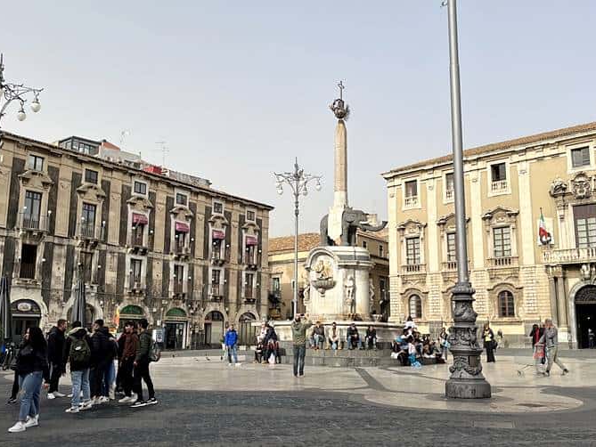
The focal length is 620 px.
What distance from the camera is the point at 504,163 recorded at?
4548cm

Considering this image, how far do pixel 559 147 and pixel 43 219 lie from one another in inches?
1358

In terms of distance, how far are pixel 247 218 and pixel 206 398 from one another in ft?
141

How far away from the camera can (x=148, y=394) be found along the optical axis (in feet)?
38.7

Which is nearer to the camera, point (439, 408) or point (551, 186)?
point (439, 408)

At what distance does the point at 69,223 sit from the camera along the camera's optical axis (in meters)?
40.8

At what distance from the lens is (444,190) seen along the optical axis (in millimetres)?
47823

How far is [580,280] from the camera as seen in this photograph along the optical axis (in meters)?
40.7

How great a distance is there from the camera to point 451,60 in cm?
1265

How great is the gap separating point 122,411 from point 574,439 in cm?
674

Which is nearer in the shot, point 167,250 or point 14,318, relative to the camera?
point 14,318

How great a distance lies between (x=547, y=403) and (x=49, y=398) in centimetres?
933

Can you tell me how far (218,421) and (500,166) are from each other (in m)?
40.8

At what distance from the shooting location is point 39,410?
10.4 metres

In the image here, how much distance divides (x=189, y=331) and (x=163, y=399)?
121ft

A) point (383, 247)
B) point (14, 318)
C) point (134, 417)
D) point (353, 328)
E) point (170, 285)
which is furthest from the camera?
point (383, 247)

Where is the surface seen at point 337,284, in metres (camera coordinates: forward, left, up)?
(24.55, -1.54, -2.40)

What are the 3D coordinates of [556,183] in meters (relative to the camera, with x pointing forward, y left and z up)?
(42.52, -17.40, 2.67)

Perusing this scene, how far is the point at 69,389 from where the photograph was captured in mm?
14118

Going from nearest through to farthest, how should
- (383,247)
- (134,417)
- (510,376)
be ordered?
1. (134,417)
2. (510,376)
3. (383,247)

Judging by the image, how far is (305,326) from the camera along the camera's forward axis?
1695 centimetres

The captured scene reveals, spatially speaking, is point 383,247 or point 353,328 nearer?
point 353,328

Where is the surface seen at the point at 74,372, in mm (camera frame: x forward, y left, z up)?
(9834, 3575, -2386)
